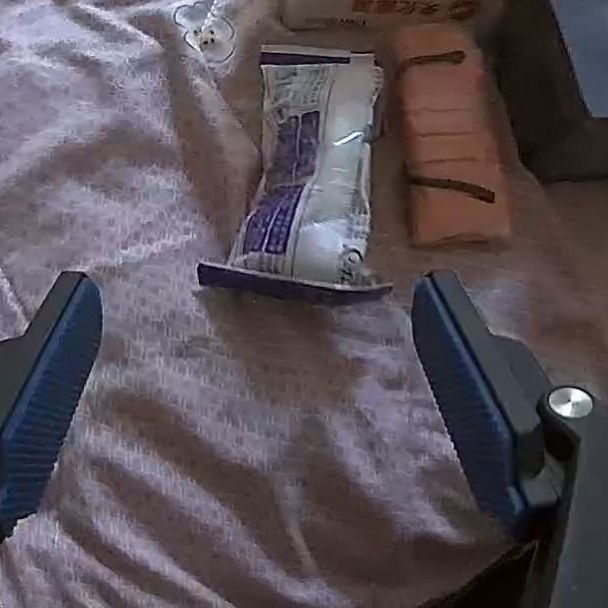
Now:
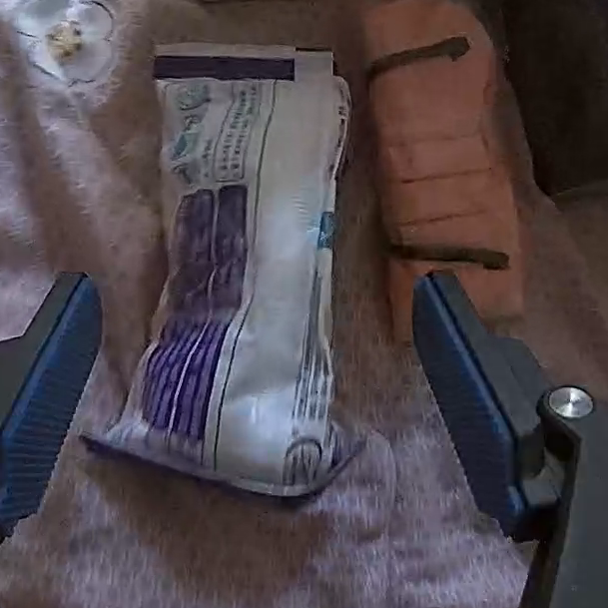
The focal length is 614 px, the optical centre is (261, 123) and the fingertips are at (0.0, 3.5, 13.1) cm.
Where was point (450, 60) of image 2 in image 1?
[452, 64]
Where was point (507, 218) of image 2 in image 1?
[494, 167]
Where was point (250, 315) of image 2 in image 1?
[319, 177]
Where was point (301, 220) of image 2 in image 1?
[351, 126]
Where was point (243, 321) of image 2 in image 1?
[314, 180]
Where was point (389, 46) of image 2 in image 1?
[411, 53]
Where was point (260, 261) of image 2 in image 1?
[326, 149]
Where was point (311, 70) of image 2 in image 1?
[360, 62]
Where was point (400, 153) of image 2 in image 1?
[417, 118]
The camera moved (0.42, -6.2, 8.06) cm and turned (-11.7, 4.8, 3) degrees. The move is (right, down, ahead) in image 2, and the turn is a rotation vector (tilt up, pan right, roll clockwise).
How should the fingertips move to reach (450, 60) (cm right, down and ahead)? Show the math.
Match in image 1: (452, 64)
Lens distortion: small
Corrected for the turn = (452, 64) rotated by (11.7, -4.8, -3) degrees = (397, -73)
Shift in y = -73 - 60 = -133 px
Pixels from centre = -73 - 123 = -196 px
Depth = (focal length × move down - pixels from centre × move ahead) / shift = (614 × (-6.2) - (-196) × 8.06) / (-133) = (-3806.8 - (-1579.76)) / (-133) = -2227.04 / (-133) = 16.7 cm
Right of the camera ≈ 5.4 cm
Down from the camera ≈ -1.8 cm
From the fingertips = (right, down, depth) - fingertips = (5.4, -1.8, 16.7) - (0.0, 3.5, 13.1) = (5.4, -5.3, 3.6) cm
Between the fingers? no
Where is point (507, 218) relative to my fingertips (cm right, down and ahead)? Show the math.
Match in image 1: (494, 167)
Lens distortion: significant, but it mostly cancels in the depth
Corrected for the turn = (494, 167) rotated by (11.7, -4.8, -3) degrees = (437, 31)
Shift in y = 31 - 218 = -187 px
Pixels from centre = 31 - 123 = -92 px
Depth = (focal length × move down - pixels from centre × move ahead) / shift = (614 × (-6.2) - (-92) × 8.06) / (-187) = (-3806.8 - (-741.52)) / (-187) = -3065.28 / (-187) = 16.4 cm
Right of the camera ≈ 7.0 cm
Down from the camera ≈ 2.7 cm
From the fingertips = (right, down, depth) - fingertips = (7.0, 2.7, 16.4) - (0.0, 3.5, 13.1) = (7.0, -0.8, 3.3) cm
Between the fingers? no
